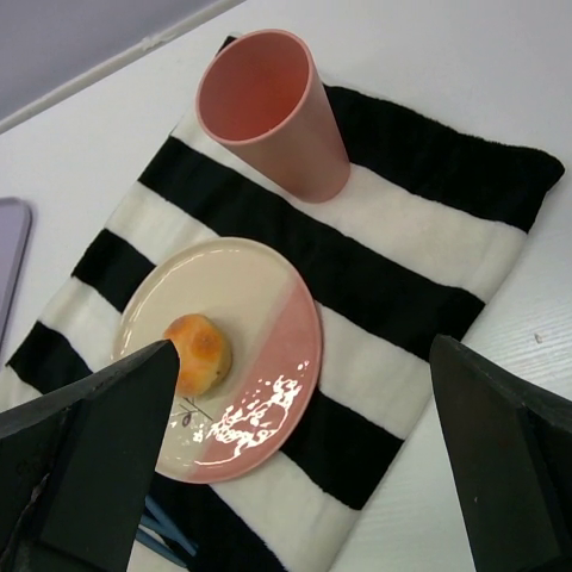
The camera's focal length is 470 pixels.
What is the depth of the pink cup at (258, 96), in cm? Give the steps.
True size ≈ 12.4 cm
Edge pixels: (238, 40), (294, 196)
Size in pixels = sqrt((294 - 238)^2 + (196 - 40)^2) = 166 px
Distance from the camera = focal length * true size / size in pixels = 470 * 12.4 / 166 = 35.1 cm
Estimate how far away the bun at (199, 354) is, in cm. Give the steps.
True size ≈ 6.1 cm
Edge pixels: (192, 315), (207, 390)
Size in pixels = sqrt((207 - 192)^2 + (390 - 315)^2) = 76 px
Distance from the camera = focal length * true size / size in pixels = 470 * 6.1 / 76 = 37.7 cm
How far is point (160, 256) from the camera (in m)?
0.457
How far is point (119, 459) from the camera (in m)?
0.106
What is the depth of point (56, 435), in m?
0.082
